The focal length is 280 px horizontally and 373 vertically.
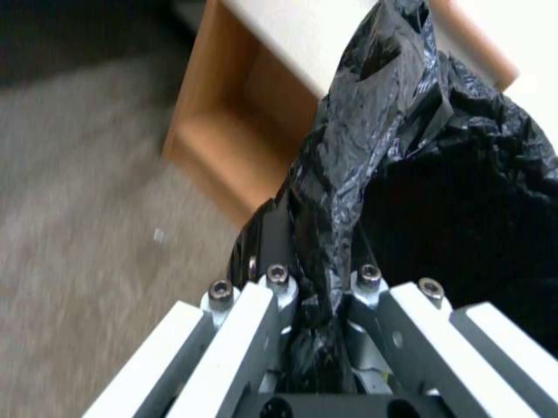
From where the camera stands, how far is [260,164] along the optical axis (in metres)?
0.636

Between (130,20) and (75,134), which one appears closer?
(75,134)

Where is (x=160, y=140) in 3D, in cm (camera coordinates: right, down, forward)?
(-24.7, -10.7, 59.5)

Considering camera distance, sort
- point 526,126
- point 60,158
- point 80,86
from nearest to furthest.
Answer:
point 526,126 → point 60,158 → point 80,86

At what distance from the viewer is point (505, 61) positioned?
32.3cm

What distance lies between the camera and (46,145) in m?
0.450

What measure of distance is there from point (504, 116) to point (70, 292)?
46.6 cm

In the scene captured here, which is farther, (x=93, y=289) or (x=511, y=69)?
(x=93, y=289)

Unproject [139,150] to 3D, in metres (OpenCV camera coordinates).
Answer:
(-0.269, -0.085, 0.549)

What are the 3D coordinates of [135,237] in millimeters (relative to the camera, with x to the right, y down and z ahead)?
(-228, 35, 454)

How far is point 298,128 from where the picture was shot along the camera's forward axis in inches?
30.59

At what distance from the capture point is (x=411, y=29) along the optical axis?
131 mm

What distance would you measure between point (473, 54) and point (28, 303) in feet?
1.897

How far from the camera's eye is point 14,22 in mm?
542

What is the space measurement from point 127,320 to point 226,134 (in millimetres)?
346

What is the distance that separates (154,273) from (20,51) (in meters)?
0.409

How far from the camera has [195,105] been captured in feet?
1.786

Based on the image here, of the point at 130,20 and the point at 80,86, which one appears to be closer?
the point at 80,86

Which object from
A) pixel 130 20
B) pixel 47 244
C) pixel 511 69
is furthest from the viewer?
pixel 130 20

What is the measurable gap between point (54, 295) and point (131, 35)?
578 millimetres

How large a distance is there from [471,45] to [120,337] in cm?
51.6

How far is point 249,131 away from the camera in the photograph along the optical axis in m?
0.681

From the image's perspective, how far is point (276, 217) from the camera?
0.409 feet
